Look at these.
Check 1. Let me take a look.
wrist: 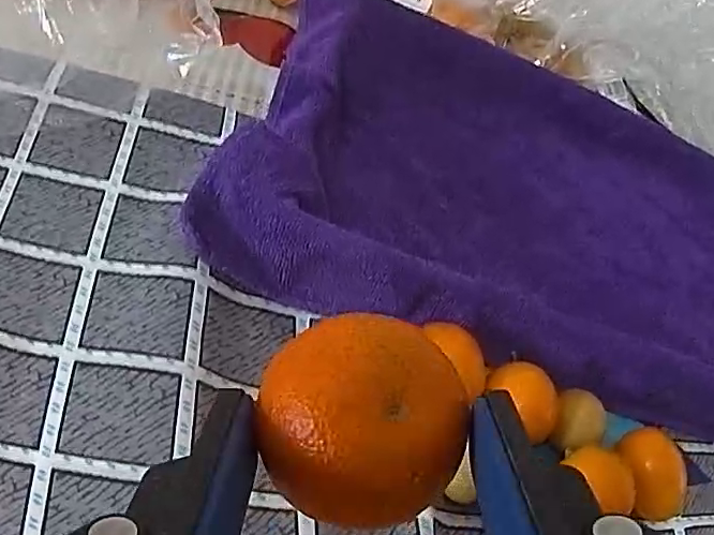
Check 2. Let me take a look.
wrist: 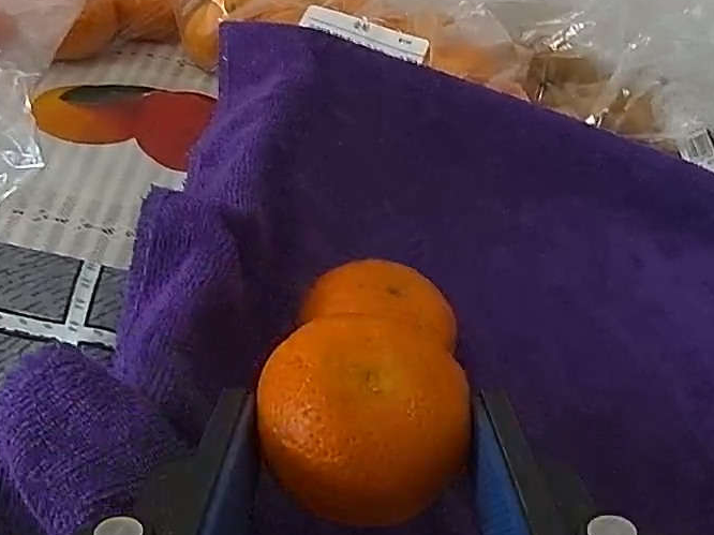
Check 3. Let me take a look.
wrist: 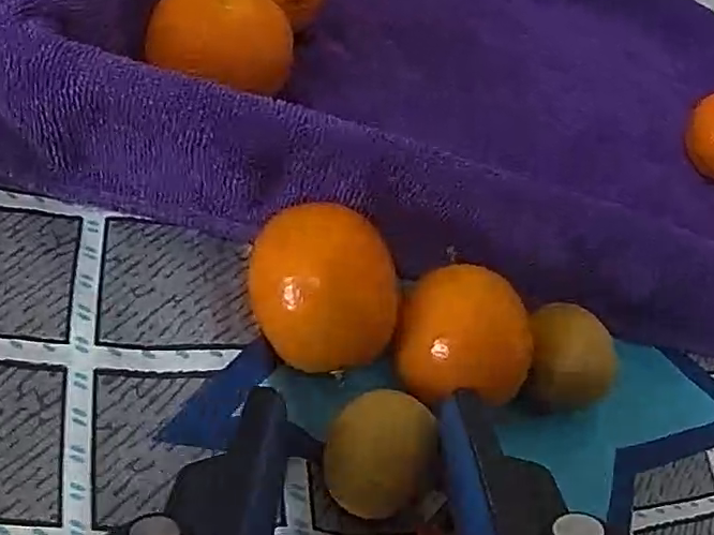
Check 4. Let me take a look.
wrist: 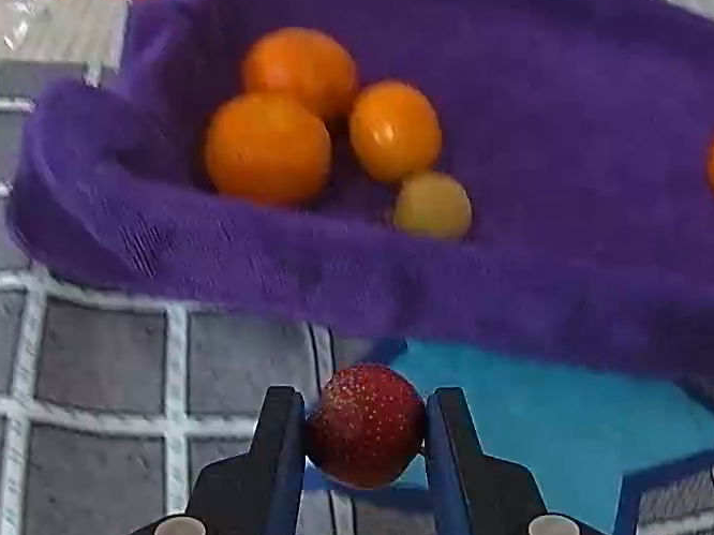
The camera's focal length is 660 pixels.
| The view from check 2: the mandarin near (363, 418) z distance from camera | 10.5 centimeters |
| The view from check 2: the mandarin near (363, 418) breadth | 3.7 centimeters |
